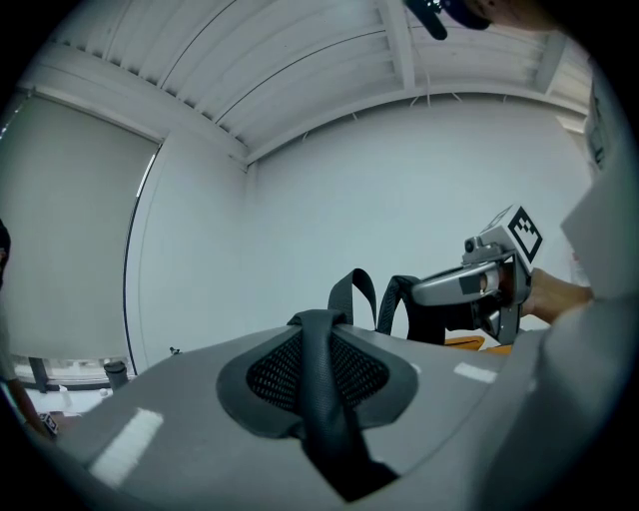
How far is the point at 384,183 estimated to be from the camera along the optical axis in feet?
3.65

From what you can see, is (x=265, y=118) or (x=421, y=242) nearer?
(x=421, y=242)

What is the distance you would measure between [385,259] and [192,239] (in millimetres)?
1654

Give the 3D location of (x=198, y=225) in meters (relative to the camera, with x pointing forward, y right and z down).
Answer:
(1.203, -1.151, -0.268)

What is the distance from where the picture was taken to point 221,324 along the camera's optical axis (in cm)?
123.4

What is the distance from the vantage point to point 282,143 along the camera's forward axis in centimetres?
153.2

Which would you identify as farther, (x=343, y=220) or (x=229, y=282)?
(x=229, y=282)

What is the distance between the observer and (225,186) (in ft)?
4.96

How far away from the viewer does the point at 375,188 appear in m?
1.14

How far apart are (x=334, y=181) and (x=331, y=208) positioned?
27.4 centimetres

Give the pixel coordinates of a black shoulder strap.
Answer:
(325,399)

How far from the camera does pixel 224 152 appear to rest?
1.50 meters

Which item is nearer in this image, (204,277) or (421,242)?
(421,242)

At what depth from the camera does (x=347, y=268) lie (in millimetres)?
1139

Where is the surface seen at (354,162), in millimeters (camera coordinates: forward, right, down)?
(1250, 333, -842)

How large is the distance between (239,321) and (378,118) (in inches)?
103.12

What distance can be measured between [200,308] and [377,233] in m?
1.64

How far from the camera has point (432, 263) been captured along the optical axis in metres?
0.90
